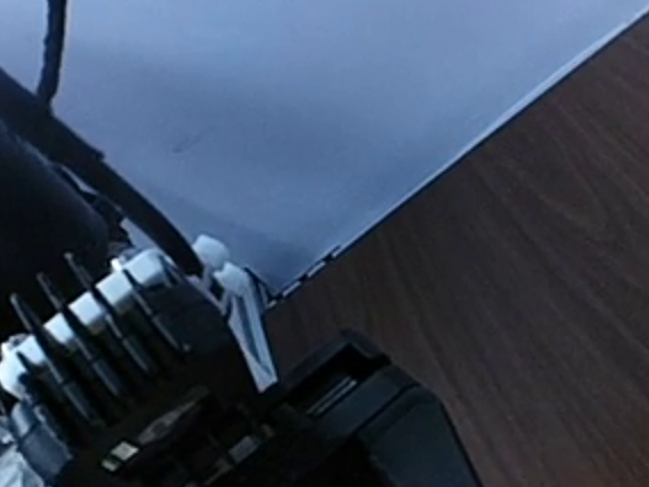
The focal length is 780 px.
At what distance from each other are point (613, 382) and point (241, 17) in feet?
1.260

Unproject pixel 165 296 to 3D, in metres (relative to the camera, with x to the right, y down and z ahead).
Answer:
(-0.025, 0.008, 0.120)

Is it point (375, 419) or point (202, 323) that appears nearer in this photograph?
point (202, 323)

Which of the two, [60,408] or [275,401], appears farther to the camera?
[275,401]

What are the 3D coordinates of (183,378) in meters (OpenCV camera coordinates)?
(-0.022, 0.021, 0.120)

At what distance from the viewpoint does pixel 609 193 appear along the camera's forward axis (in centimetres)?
51.8

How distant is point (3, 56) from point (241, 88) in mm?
194

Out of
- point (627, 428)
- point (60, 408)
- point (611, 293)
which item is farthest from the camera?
point (611, 293)

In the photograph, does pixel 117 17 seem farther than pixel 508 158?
No

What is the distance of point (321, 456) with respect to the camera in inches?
6.40

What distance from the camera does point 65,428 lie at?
112 mm

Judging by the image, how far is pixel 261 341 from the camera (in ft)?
2.160

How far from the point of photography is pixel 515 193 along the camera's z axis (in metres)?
0.580

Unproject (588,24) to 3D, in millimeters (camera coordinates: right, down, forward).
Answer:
(239, -202, 662)

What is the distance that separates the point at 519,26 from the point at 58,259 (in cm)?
54.6

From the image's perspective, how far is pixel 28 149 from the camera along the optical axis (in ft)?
0.642

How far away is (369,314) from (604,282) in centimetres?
19.4

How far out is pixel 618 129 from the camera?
21.58 inches

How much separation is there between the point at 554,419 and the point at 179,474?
344 millimetres

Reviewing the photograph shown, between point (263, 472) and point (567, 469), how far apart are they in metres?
0.309

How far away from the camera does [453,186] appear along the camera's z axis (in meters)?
0.629

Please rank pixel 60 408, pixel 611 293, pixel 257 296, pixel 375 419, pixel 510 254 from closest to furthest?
pixel 60 408 < pixel 375 419 < pixel 611 293 < pixel 510 254 < pixel 257 296

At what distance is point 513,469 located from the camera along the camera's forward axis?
1.454ft
